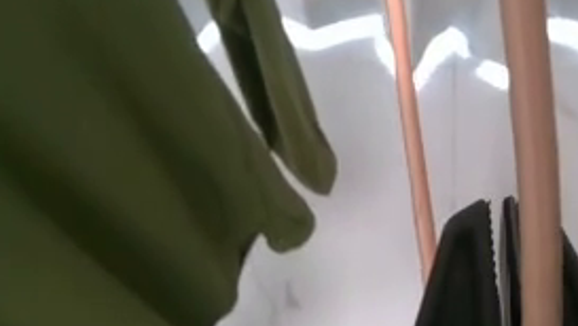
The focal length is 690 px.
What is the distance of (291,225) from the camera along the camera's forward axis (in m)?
0.635

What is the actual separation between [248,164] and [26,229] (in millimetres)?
211

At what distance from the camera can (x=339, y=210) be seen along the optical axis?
117.0 centimetres

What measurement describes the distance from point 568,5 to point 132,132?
100.4 cm

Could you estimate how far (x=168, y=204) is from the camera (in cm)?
45.1

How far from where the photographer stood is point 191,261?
486 mm

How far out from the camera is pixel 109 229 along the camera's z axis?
0.408 meters

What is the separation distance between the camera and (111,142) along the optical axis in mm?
389

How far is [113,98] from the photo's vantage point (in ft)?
1.262

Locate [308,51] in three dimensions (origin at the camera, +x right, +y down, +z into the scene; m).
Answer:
(0.041, -0.202, 1.311)

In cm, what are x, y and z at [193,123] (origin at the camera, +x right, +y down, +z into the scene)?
(-5.6, -2.3, 45.4)

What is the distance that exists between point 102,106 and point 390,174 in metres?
0.853

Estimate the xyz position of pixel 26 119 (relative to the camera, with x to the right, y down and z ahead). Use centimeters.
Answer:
(-11.0, -1.7, 33.0)

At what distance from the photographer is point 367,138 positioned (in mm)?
1225

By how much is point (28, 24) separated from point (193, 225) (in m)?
0.206

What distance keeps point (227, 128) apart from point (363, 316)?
67.1cm

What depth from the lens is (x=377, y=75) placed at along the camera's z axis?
1271 mm
